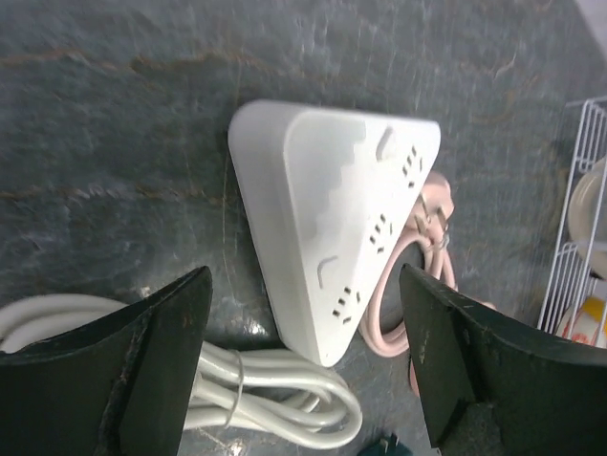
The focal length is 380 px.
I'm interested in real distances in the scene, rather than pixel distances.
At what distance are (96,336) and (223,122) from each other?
11.1cm

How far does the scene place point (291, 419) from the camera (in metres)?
0.185

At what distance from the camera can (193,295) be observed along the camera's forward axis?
5.02 inches

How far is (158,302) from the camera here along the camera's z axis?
4.12 inches

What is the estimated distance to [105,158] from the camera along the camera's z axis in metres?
0.140

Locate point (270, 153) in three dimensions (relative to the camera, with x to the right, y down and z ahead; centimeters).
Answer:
(-1.1, -2.6, 13.3)

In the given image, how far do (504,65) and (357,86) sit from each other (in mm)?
186

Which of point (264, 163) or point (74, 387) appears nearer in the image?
point (74, 387)

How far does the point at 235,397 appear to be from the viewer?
0.539 feet

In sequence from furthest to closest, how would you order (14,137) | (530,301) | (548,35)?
1. (530,301)
2. (548,35)
3. (14,137)

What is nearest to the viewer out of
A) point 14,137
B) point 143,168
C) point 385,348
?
point 14,137

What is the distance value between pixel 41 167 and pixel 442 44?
0.821ft

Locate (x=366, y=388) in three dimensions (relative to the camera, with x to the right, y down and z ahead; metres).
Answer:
(0.047, 0.119, 0.276)

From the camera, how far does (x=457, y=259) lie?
0.327m

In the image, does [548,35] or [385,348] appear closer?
[385,348]

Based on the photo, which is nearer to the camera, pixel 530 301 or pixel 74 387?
pixel 74 387

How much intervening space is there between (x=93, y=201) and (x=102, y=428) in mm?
93

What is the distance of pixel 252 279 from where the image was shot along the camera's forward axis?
0.193 metres

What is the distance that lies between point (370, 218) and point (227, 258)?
7.2 cm

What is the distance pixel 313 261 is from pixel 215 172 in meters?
0.059

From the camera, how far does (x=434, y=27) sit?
24.8 centimetres

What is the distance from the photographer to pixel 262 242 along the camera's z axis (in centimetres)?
16.7

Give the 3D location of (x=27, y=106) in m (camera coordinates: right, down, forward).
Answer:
(-0.091, -0.040, 0.123)
